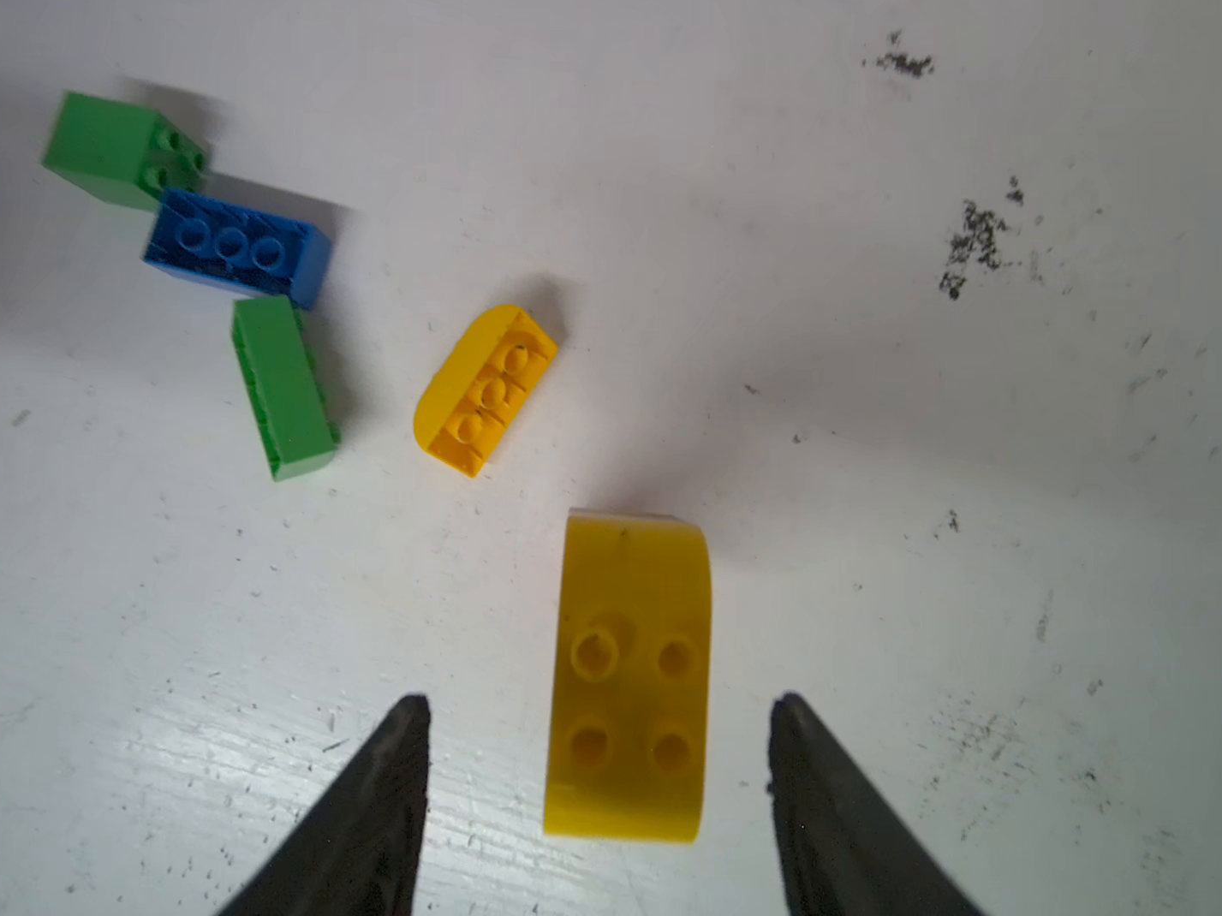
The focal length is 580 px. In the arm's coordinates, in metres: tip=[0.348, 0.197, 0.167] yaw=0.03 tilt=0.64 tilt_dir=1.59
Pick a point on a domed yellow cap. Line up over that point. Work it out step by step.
Domed yellow cap: at (628, 681)
Going straight down, the gripper lands at: (603, 694)
Gap right in the picture ≈ 0.005 m
Gap up in the picture ≈ 0.002 m
Picture right, in the arm's axes = (cos(yaw), sin(yaw)) = (cos(0.03), sin(0.03)) = (1.000, 0.030)
Picture up, in the arm's axes = (-sin(yaw), cos(yaw)) = (-0.030, 1.000)
Move = gap right * picture right + gap up * picture up = 0.005 * (1.000, 0.030) + 0.002 * (-0.030, 1.000) = (0.005, 0.002) m
Target = tip + move = (0.348, 0.197) + (0.005, 0.002) = (0.353, 0.199) m
Distance to move = sqrt(0.005^2 + 0.002^2) = 0.005 m
Already lined up (within 0.02 m)? 0.005 < 0.02, so yes
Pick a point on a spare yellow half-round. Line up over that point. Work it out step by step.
Spare yellow half-round: at (485, 392)
Going straight down, the gripper lands at: (603, 694)
Gap right in the picture ≈ -0.048 m
Gap up in the picture ≈ 0.075 m
Picture right, in the arm's axes = (cos(yaw), sin(yaw)) = (cos(0.03), sin(0.03)) = (1.000, 0.030)
Picture up, in the arm's axes = (-sin(yaw), cos(yaw)) = (-0.030, 1.000)
Move = gap right * picture right + gap up * picture up = -0.048 * (1.000, 0.030) + 0.075 * (-0.030, 1.000) = (-0.050, 0.074) m
Target = tip + move = (0.348, 0.197) + (-0.050, 0.074) = (0.298, 0.271) m
Distance to move = sqrt((-0.050)^2 + 0.074^2) = 0.089 m
Already lined up (within 0.02 m)? 0.089 >= 0.02, so no
